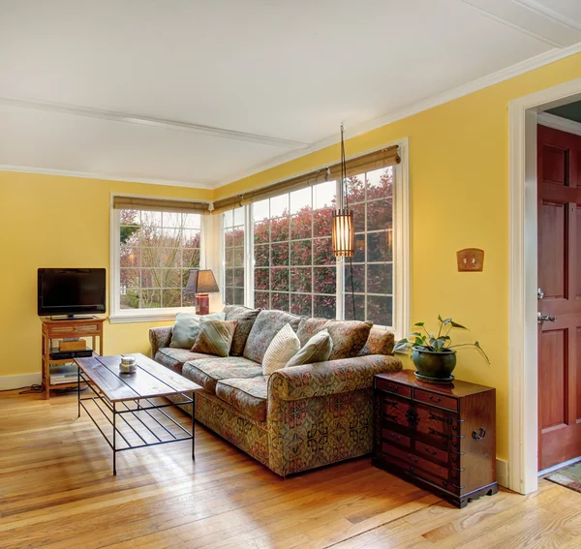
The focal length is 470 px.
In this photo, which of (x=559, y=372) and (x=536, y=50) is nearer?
(x=536, y=50)

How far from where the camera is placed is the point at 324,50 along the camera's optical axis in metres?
2.47

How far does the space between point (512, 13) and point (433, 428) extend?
6.90ft

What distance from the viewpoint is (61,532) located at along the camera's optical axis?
2277 millimetres

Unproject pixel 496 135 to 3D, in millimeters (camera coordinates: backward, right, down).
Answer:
(-2814, 1224, -829)

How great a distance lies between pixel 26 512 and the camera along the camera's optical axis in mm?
2459

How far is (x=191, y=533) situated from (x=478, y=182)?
99.1 inches

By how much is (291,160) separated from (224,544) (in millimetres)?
3462

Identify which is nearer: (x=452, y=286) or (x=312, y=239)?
(x=452, y=286)

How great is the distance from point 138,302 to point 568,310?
451 centimetres

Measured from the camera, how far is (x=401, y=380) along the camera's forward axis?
2930mm

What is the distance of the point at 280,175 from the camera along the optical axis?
4871mm

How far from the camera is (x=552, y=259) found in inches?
119

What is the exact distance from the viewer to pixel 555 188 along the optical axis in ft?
9.87

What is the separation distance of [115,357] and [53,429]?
2.37ft

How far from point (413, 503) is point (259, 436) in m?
1.01

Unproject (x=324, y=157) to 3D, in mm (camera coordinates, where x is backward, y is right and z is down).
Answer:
(-4211, 306, -1042)

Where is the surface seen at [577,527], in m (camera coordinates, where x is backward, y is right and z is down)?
(-2.34, 1.42, 1.25)

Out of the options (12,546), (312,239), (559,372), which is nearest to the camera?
(12,546)

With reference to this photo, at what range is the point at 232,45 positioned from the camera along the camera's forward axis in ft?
7.86

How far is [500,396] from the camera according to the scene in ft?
9.12

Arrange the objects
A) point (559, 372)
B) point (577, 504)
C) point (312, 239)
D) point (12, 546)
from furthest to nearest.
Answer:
point (312, 239) → point (559, 372) → point (577, 504) → point (12, 546)
